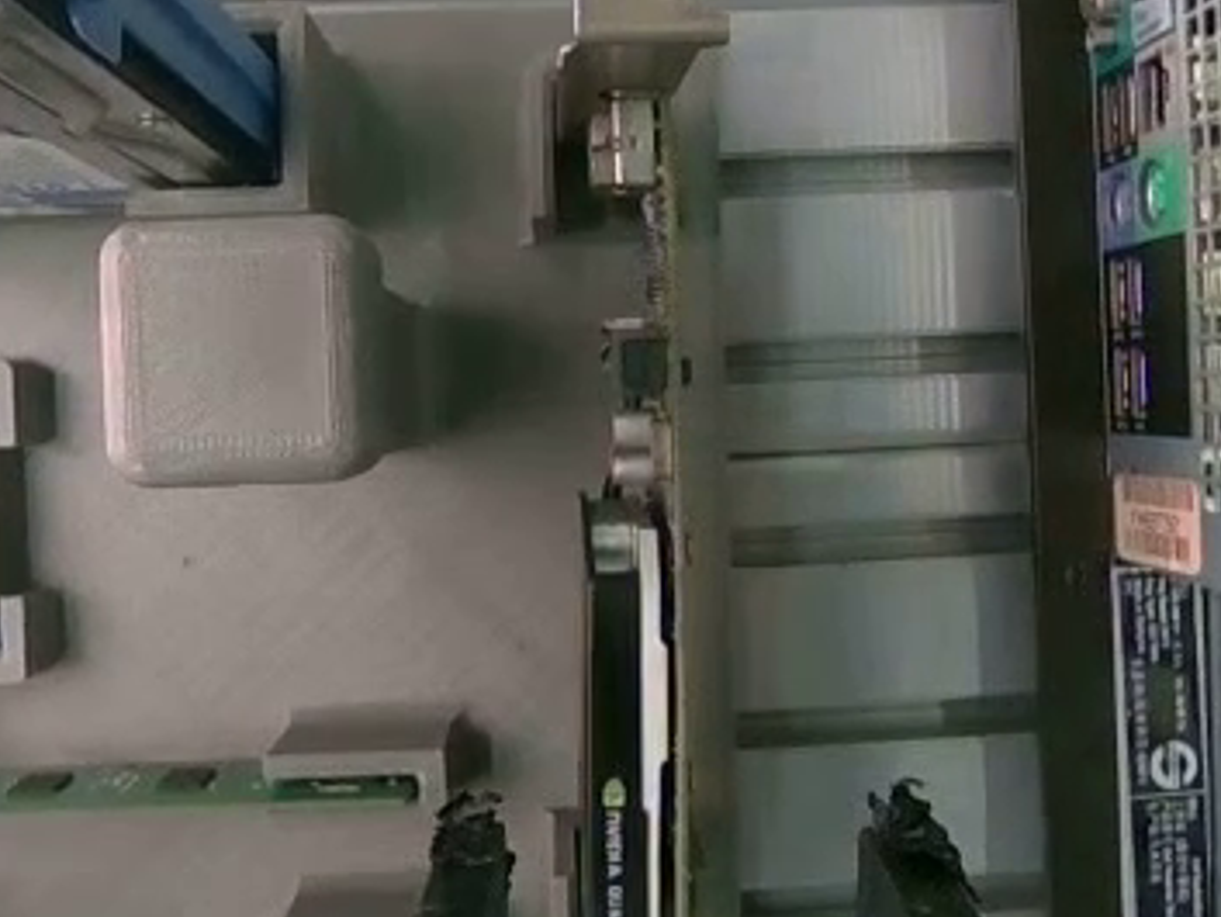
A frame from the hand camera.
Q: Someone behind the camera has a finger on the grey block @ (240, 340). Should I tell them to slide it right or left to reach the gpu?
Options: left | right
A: right
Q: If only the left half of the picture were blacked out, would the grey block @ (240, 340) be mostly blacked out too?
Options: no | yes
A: yes
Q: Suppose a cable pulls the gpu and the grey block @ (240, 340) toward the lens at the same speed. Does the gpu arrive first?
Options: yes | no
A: no
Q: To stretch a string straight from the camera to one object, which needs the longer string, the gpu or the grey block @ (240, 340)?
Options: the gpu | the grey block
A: the gpu
